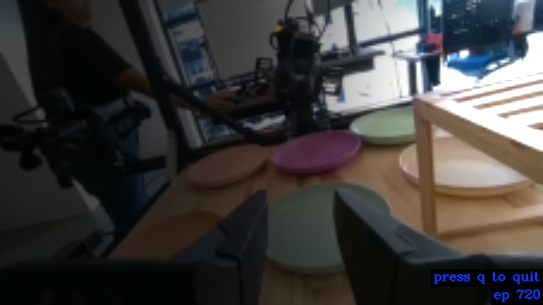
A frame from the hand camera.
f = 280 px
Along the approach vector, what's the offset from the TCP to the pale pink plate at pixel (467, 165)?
around 12.2 in
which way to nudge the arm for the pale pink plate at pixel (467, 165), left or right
right
